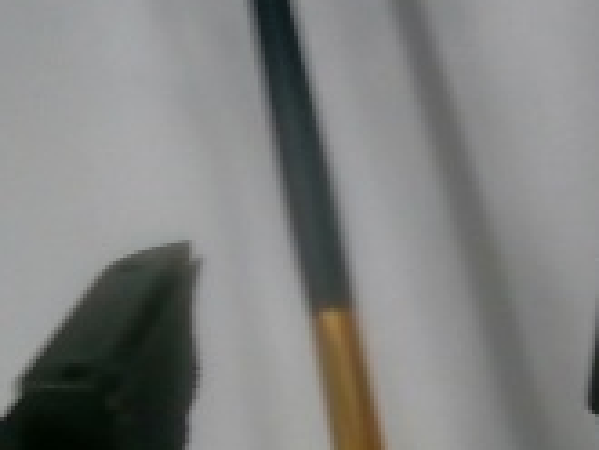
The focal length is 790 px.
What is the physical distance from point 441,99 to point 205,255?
0.071 meters

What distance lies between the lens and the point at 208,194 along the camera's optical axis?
8.01 inches

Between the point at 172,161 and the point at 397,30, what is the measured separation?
66 millimetres

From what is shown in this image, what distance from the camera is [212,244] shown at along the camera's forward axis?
203 mm

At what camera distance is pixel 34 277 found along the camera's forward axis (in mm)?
210

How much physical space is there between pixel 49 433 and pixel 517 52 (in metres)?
0.157

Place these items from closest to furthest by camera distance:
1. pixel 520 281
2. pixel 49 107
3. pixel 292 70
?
1. pixel 292 70
2. pixel 520 281
3. pixel 49 107

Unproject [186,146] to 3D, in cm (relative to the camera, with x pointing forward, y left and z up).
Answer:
(20.5, 2.9, 2.0)

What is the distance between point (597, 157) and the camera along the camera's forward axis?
0.189 m

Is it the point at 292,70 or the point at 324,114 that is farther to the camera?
the point at 324,114

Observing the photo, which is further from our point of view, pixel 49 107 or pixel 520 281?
pixel 49 107

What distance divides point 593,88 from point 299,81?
0.096 metres

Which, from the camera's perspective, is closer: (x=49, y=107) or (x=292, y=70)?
(x=292, y=70)

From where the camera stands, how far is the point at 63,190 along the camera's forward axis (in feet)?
0.688

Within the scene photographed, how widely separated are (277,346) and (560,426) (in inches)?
2.83

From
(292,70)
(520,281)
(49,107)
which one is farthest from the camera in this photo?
(49,107)

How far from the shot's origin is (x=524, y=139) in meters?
0.192

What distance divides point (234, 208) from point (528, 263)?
0.074 meters

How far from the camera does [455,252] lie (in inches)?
7.60

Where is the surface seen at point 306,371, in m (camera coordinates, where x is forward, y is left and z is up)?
(0.197, -0.002, -0.037)

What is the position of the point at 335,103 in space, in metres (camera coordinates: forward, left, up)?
(0.200, -0.009, 0.030)

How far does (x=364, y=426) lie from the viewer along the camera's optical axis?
0.369 feet

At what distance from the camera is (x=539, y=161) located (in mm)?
191
